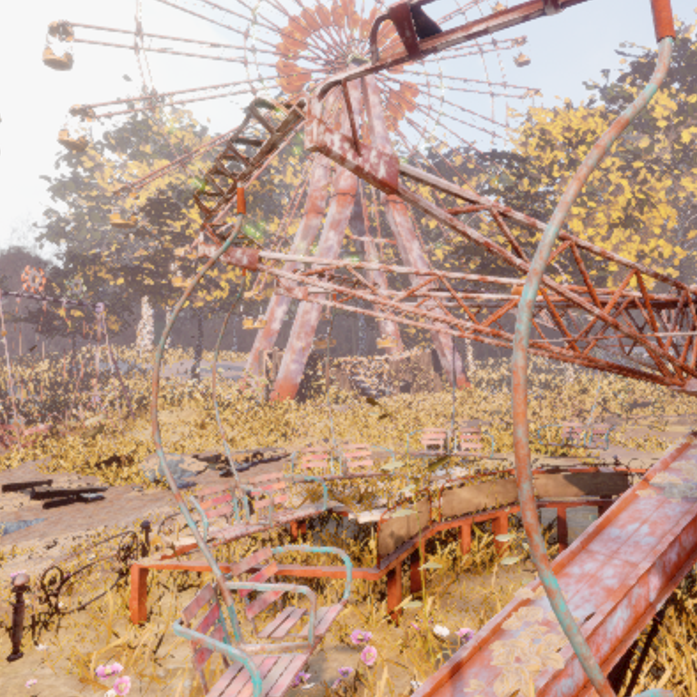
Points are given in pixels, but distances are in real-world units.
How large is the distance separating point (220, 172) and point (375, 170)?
1.63m

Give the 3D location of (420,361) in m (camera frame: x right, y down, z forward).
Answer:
(5.92, 0.80, 45.39)

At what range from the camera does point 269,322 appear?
45342 millimetres

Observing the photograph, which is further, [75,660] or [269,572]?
[75,660]

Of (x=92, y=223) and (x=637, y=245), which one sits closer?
(x=637, y=245)

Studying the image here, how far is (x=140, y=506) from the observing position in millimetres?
13696

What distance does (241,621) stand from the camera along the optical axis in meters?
6.40

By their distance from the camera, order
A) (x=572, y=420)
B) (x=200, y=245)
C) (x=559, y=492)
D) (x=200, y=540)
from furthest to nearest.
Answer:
1. (x=572, y=420)
2. (x=559, y=492)
3. (x=200, y=245)
4. (x=200, y=540)

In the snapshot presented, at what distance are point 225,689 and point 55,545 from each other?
8290mm

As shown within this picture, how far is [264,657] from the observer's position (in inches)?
125

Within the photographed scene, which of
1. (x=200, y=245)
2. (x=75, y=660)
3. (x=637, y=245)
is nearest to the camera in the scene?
(x=200, y=245)

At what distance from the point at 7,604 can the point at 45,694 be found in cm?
212

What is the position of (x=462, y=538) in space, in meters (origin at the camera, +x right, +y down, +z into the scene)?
(1.58, 2.50, 7.86)

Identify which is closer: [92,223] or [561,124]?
[561,124]

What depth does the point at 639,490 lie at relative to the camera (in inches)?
188

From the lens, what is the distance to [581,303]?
11.4ft

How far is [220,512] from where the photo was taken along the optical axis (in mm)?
5703

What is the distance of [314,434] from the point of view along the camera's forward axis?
23.9 m

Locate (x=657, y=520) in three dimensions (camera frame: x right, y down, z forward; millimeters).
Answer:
(2389, 1300, 4350)

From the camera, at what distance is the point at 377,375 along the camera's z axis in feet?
138

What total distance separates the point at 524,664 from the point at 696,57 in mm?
53173

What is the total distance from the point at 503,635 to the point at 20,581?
4871 millimetres

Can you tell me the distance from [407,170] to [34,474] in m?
18.8
